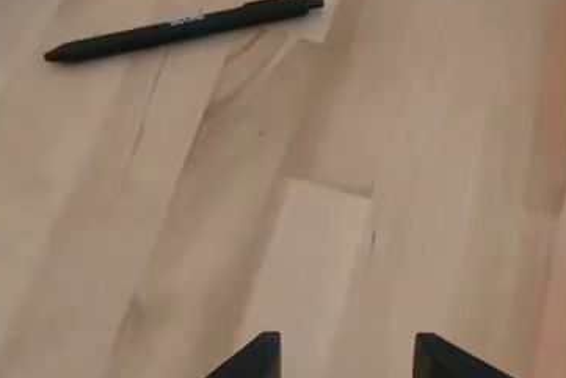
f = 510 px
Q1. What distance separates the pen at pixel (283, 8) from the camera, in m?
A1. Roughly 0.266 m.

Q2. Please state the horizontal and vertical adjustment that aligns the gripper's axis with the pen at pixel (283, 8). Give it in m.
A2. 0.023 m to the left, then 0.088 m up.

